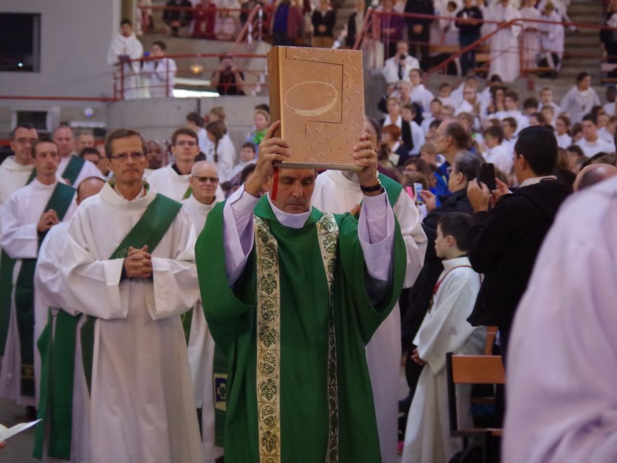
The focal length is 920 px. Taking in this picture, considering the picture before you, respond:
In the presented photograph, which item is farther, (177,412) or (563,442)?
(177,412)

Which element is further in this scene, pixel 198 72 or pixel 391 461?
pixel 198 72

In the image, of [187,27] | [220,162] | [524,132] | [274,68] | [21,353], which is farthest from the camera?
[187,27]

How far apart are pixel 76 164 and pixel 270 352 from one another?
6.23 meters

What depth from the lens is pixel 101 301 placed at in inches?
207

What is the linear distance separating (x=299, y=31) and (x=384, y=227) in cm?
1351

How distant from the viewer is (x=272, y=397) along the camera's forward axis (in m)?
4.09

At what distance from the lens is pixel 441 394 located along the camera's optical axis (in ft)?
19.3

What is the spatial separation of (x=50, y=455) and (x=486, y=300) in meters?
3.10

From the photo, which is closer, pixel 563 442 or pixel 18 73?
pixel 563 442

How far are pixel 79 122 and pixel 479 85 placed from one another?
8.36 m

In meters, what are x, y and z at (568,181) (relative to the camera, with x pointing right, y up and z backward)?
(1.73, 0.34, -6.17)

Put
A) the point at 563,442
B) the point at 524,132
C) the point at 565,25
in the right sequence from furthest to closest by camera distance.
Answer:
the point at 565,25, the point at 524,132, the point at 563,442

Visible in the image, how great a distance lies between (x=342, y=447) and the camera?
4214 mm

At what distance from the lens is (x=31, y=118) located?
20284mm

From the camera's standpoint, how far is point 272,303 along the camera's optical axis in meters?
4.18

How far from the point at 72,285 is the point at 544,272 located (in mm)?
4206

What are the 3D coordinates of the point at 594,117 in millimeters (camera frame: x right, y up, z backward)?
(4415, 1763, -14265)

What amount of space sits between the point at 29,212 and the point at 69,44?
1389 centimetres

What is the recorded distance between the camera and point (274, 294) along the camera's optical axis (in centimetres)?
418

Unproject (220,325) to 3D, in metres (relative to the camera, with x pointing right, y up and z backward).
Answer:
(-0.39, -0.42, -4.11)

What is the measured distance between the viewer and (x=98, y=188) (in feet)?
22.4

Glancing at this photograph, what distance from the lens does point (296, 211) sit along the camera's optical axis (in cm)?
429
